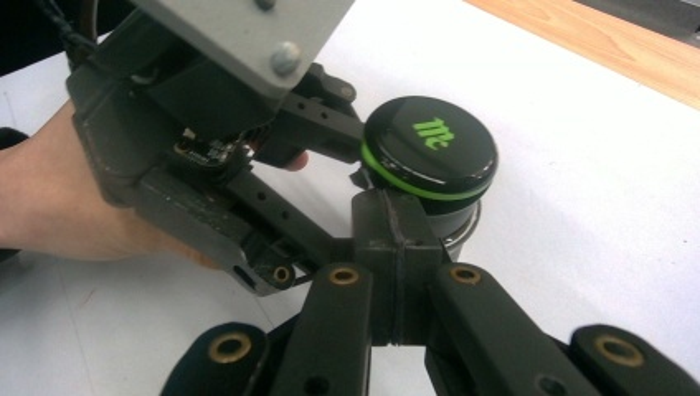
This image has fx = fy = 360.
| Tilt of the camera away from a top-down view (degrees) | 33 |
